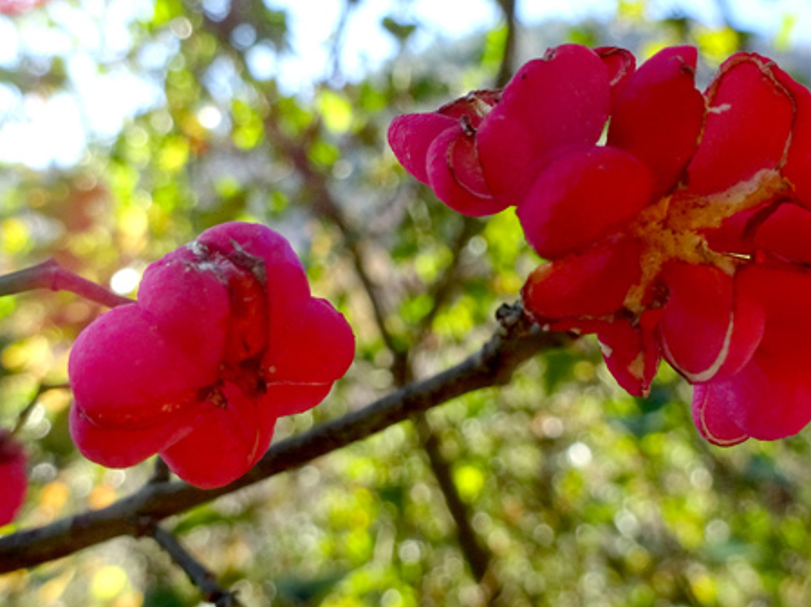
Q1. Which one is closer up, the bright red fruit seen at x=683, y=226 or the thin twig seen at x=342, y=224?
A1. The bright red fruit

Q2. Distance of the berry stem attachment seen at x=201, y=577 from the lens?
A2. Approximately 4.8 cm

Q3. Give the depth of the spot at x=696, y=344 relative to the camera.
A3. Approximately 4.3 cm

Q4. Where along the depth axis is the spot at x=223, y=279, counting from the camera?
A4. Approximately 4.6 cm

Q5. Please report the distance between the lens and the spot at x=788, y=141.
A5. Approximately 4.5 cm

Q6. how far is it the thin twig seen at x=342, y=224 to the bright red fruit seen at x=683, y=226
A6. Approximately 6.9 cm

